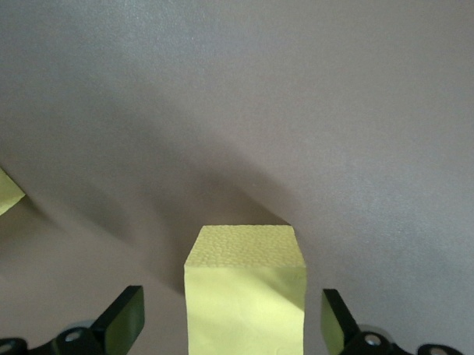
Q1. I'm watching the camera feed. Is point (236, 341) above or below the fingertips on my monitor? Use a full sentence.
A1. Point (236, 341) appears below the fingertips in the photo.

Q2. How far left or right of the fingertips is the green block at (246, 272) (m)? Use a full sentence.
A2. The sideways correction needed to align the end effector with the green block at (246, 272) is 0.008 m to the right.

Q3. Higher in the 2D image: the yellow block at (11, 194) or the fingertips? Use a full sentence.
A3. In the 2D image, the yellow block at (11, 194) appears higher than the fingertips.

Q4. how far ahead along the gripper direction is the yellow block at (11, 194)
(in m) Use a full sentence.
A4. Moving straight along its axis, the tool tip reaches the level of the yellow block at (11, 194) after 0.030 m.

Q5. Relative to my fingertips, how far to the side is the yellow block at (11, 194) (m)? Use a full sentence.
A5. Relative to the jaws, the side-to-side position of the yellow block at (11, 194) is 0.142 m to the left.

